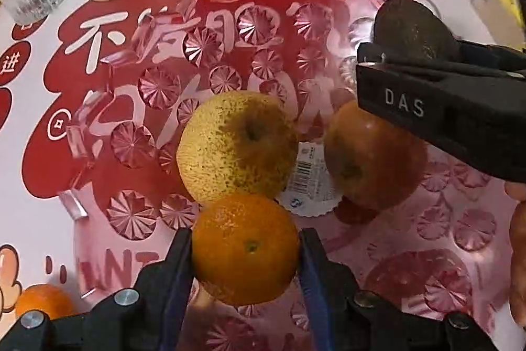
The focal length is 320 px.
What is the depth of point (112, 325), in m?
0.064
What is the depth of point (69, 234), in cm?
20.3
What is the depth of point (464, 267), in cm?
18.4
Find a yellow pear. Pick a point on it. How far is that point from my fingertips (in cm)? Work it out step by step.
Where the fingertips would meet: at (240, 240), depth ≈ 13.1 cm
Yellow pear: at (236, 149), depth ≈ 15.4 cm
Ahead = object depth − fingertip depth = 15.4 − 13.1 = 2.3 cm
Right of the fingertips ≈ -0.2 cm
Down from the fingertips ≈ -3.8 cm
Distance = √(ahead² + right² + down²) = √(2.3² + (-0.2)² + (-3.8)²) = 4.4 cm
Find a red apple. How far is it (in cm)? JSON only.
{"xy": [374, 162], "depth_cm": 15.9}
